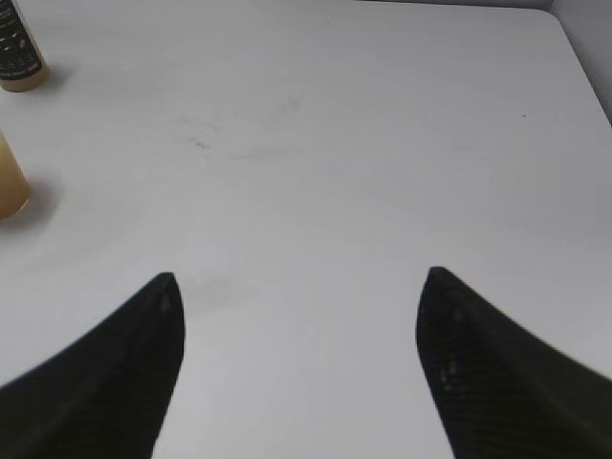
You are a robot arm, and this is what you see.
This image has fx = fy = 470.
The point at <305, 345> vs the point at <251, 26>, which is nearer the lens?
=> the point at <305, 345>
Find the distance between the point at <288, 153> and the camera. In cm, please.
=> 45.2 cm
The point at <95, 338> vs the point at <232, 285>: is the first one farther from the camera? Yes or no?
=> no
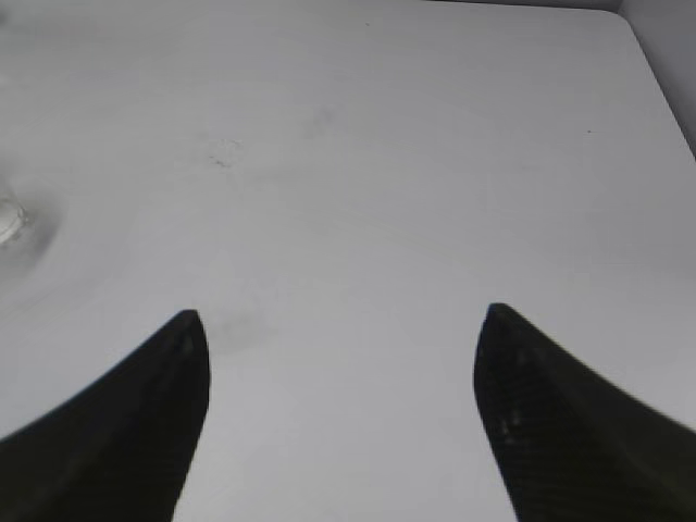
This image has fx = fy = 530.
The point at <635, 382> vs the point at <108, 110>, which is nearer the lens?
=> the point at <635, 382>
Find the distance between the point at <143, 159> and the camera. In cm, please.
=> 44.8 cm
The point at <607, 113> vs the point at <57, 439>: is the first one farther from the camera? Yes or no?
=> yes
